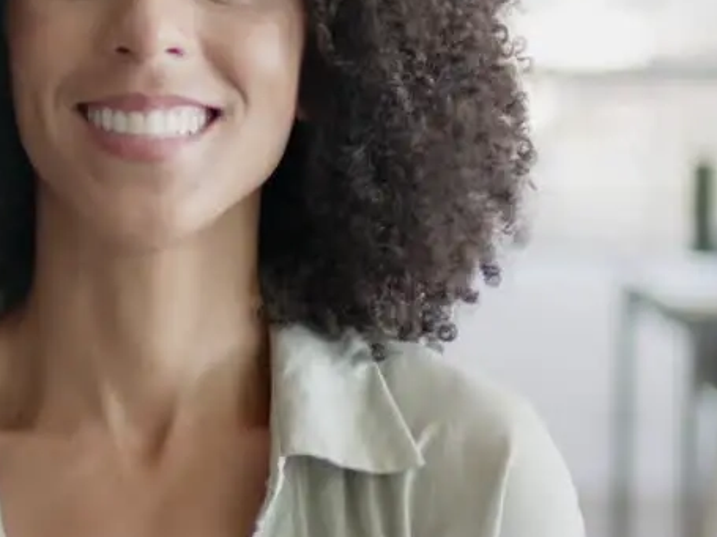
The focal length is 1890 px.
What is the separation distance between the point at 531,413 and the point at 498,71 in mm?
244

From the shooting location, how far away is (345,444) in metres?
1.08

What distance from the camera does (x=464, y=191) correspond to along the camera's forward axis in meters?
1.22

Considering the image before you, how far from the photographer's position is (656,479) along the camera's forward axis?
20.8 ft

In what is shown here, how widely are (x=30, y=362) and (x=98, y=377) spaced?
6 centimetres

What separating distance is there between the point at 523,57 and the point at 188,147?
34 cm

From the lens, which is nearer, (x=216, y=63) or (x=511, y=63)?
(x=216, y=63)

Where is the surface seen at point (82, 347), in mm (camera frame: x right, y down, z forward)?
(-165, 48, 1130)

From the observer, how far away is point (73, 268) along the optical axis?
1121 millimetres

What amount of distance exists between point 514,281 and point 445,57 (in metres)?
5.28

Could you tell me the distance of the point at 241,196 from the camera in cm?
110

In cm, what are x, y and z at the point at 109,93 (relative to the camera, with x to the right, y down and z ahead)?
(-14, -10, 103)

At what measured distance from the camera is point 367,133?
1.17m

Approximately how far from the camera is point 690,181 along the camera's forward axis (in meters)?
6.48

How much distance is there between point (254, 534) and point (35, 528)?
13cm

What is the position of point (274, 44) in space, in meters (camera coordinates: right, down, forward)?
(-0.05, -0.13, 1.08)

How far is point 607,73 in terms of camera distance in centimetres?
653

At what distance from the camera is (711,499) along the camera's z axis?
5.26 metres

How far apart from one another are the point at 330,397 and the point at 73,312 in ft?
0.53
